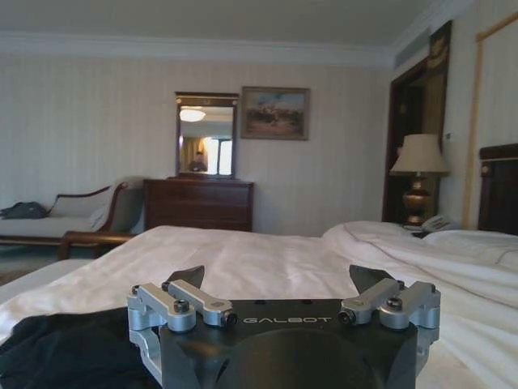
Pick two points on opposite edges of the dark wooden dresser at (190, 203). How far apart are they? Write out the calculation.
Actual span ≈ 106.8 cm
Edges: (144, 203), (251, 204)
Span in pixels = √((251 - 144)² + (204 - 203)²) = 107 px
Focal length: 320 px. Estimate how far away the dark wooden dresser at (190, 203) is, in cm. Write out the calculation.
Distance = focal length × actual span / span in pixels = 320 × 106.8 / 107 = 319.4 cm
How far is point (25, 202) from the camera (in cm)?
357.3
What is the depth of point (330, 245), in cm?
159.4
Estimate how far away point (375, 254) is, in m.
1.16
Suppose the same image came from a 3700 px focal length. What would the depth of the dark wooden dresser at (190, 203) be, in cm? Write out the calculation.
Distance = focal length × actual span / span in pixels = 3700 × 106.8 / 107 = 3693.1 cm
